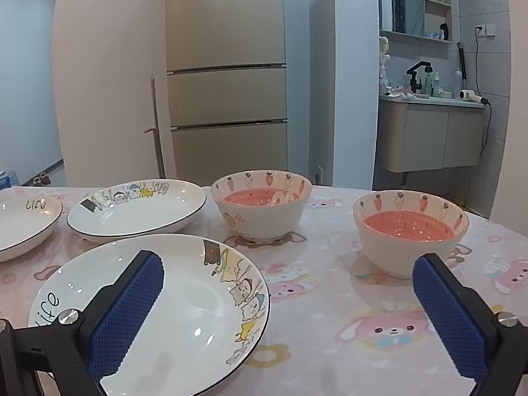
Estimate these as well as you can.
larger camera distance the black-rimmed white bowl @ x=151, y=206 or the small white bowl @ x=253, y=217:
the black-rimmed white bowl
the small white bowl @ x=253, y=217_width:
9.5 cm
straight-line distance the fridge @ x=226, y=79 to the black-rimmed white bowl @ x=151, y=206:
89.0 cm
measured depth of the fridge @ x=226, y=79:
120.8 cm
